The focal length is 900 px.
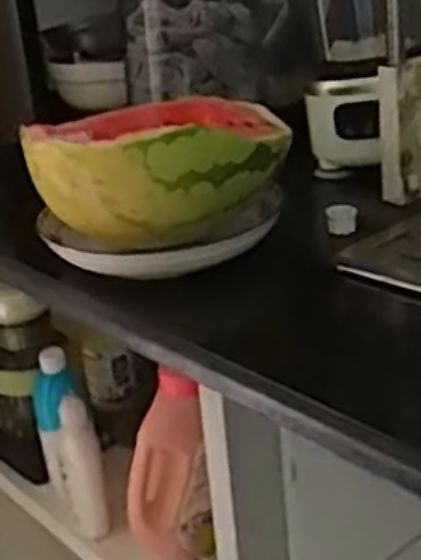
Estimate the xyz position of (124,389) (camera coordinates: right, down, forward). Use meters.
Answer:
(-0.121, 0.154, 1.281)

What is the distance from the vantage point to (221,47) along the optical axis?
88.1cm

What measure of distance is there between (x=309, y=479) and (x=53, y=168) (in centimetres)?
32.8

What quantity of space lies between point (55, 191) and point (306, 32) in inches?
16.08

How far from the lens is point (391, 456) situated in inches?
18.86

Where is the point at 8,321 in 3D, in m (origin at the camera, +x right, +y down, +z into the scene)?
(-0.259, 0.053, 1.153)

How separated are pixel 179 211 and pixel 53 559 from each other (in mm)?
877

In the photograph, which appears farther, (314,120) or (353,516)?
(314,120)

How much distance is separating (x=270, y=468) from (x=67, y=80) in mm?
608

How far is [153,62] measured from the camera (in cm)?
88.0

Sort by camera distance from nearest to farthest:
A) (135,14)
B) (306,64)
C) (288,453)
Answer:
(288,453) → (135,14) → (306,64)

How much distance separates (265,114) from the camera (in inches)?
29.04

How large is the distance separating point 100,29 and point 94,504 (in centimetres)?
55.5

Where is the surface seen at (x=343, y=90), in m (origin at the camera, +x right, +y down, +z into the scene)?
(0.126, -0.181, 0.860)

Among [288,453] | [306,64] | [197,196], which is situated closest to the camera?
[197,196]

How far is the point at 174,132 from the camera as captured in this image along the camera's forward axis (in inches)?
24.27

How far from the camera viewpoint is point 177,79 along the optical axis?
0.87m

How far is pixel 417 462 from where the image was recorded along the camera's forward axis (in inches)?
18.45

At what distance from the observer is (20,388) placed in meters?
1.17

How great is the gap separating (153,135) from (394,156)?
288 mm

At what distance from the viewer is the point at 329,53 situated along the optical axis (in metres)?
0.91

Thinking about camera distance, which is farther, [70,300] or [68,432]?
[68,432]

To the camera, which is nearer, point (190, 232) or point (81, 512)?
point (190, 232)
